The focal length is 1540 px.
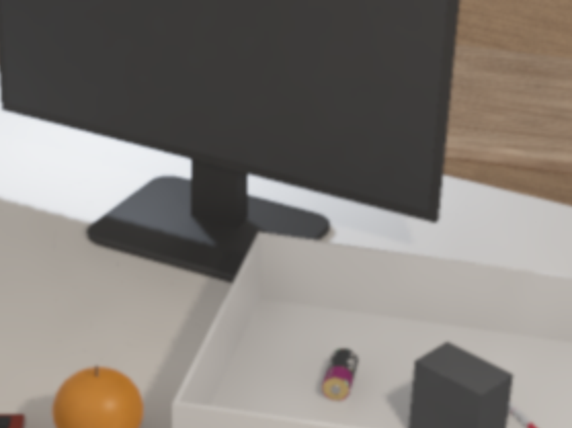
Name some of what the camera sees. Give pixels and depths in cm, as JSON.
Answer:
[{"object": "battery", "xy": [339, 373], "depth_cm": 138.1}, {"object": "box", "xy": [460, 398], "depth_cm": 128.6}]

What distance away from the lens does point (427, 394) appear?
1312mm

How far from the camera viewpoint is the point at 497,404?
1293 mm

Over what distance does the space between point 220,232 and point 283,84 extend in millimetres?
193

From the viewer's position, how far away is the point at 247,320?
1491mm

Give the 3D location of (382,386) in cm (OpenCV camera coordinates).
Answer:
(8.8, 15.8, 141.2)

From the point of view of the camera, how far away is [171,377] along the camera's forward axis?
4.657ft

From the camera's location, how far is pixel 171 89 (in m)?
1.606

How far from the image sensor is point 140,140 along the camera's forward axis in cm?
165.1

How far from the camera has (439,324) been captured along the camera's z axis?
151.0 cm

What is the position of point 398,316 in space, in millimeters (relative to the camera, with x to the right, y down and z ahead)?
(111, 101, 1517)

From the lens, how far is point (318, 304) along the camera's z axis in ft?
5.023

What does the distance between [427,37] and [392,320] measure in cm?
27.9
